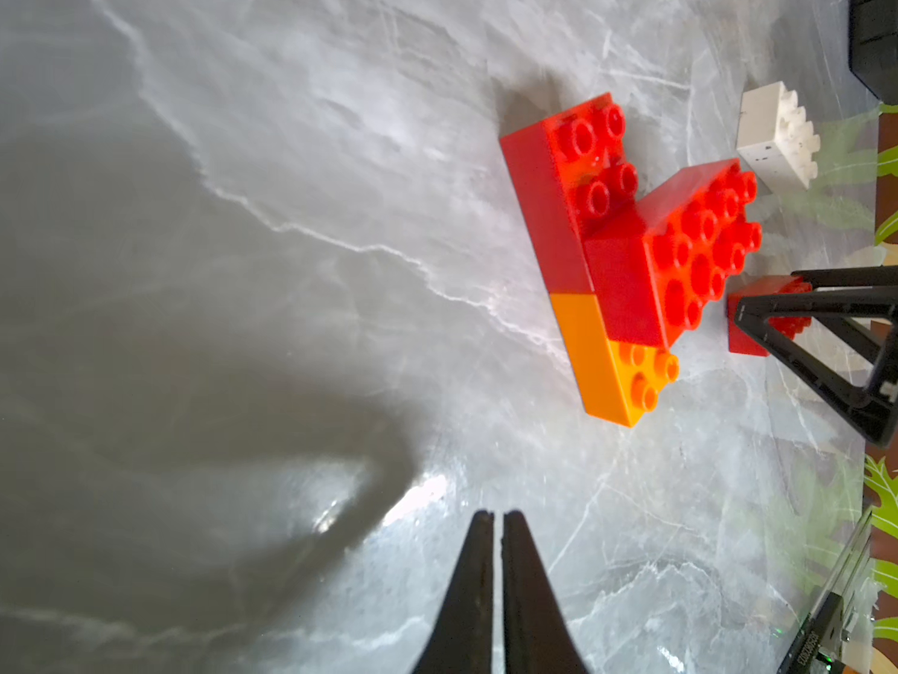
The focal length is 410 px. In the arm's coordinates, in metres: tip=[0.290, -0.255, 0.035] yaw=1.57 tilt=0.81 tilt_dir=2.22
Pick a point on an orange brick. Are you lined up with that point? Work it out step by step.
Orange brick: pixel (626, 373)
Where the gripper would land if lowered vertically: (441, 501)
Error right in the image ~ 0.058 m
Error up in the image ~ 0.030 m
Image right, in the arm's axes = (cos(yaw), sin(yaw)) = (cos(1.57), sin(1.57)) = (0.001, 1.000)
Image up, in the arm's axes = (-sin(yaw), cos(yaw)) = (-1.000, 0.001)
Move = error right * image right + error up * image up = 0.058 * (0.001, 1.000) + 0.030 * (-1.000, 0.001) = (-0.030, 0.058) m
New position = tip + move = (0.290, -0.255) + (-0.030, 0.058) = (0.260, -0.197) m
Length of the move = sqrt((-0.030)**2 + 0.058**2) = 0.065 m
Lined up (within 0.02 m)? 0.065 >= 0.02, so no
